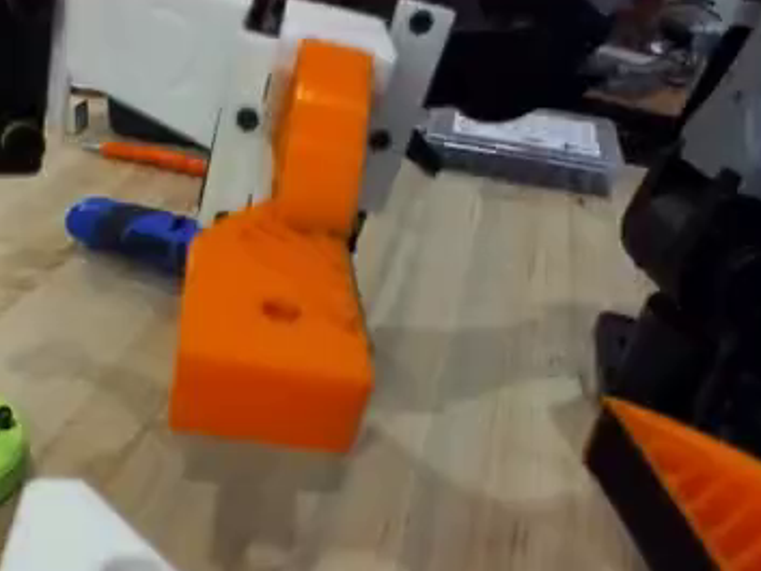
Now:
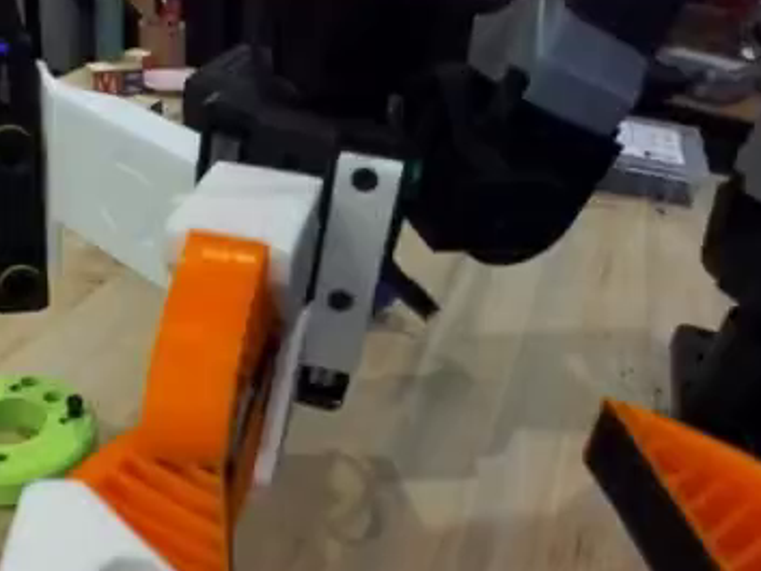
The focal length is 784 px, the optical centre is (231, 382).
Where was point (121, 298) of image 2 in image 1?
[50, 304]
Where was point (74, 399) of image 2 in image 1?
[3, 411]
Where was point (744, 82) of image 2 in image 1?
[654, 76]
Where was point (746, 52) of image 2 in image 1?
[655, 47]
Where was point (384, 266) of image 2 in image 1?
moved
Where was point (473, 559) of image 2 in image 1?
[413, 552]
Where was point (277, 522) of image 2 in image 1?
[216, 526]
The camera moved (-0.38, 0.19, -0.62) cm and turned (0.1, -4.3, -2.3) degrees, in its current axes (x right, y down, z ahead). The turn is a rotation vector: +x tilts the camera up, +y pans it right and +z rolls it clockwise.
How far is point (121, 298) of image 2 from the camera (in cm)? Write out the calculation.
In image 1: (50, 304)
Lens distortion: small
With the camera's turn undone = (50, 304) rotated by (-0.1, 4.3, 2.3) degrees = (114, 301)
Parallax in x = 114 - 121 = -7 px, too small to triangulate
Depth ~ 55.4 cm
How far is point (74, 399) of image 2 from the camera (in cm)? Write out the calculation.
In image 1: (3, 411)
Lens distortion: small
With the camera's turn undone = (3, 411) rotated by (-0.1, 4.3, 2.3) degrees = (65, 404)
Parallax in x = 65 - 74 = -9 px, too small to triangulate
Depth ~ 41.8 cm
